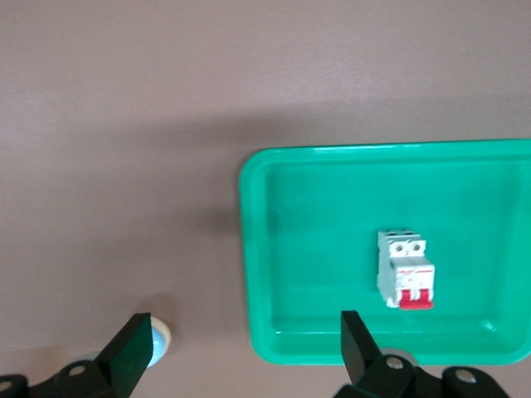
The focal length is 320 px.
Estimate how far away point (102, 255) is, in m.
0.397
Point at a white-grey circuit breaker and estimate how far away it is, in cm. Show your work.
Position in the image: (404, 269)
Edge pixels: (405, 230), (405, 309)
Apparent span = 309 - 230 = 79 px
True span ≈ 8.3 cm
Distance from the camera = focal length * true span / apparent span = 320 * 8.3 / 79 = 33.6 cm
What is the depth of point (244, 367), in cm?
43.3
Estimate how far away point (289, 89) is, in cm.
33.3
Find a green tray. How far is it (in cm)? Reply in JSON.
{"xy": [249, 249], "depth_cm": 35.5}
